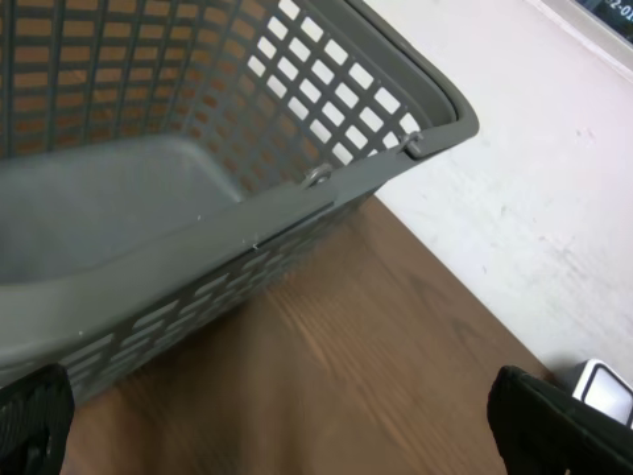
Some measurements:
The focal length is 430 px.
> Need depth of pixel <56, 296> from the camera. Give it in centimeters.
10.1 centimeters.
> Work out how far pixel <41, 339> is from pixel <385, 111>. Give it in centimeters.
36.1 centimeters.
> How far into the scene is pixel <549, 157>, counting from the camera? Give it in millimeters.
610 millimeters.
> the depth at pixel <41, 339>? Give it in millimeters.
94 millimeters.
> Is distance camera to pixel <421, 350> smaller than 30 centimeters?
No.
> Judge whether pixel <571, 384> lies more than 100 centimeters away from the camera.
No.
